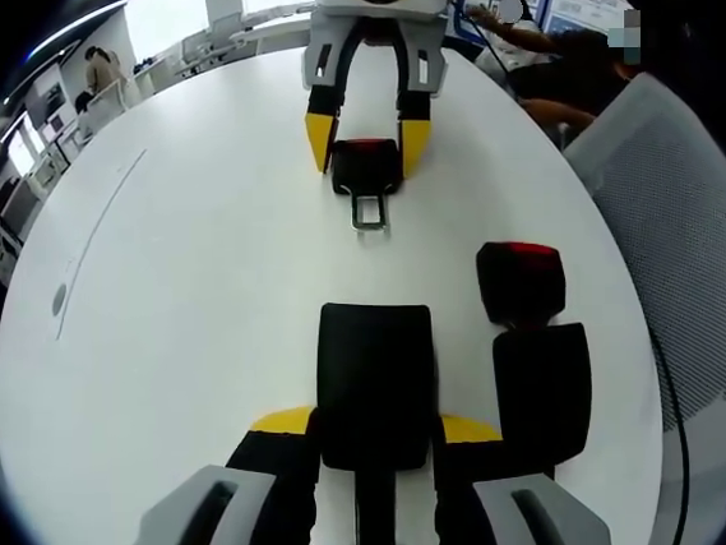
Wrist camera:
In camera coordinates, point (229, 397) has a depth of 12.9 cm.
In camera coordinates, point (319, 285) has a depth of 16.3 cm.
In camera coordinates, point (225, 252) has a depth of 17.7 cm.
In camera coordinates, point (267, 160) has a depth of 22.6 cm.
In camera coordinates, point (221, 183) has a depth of 21.5 cm.
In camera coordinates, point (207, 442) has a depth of 11.5 cm.
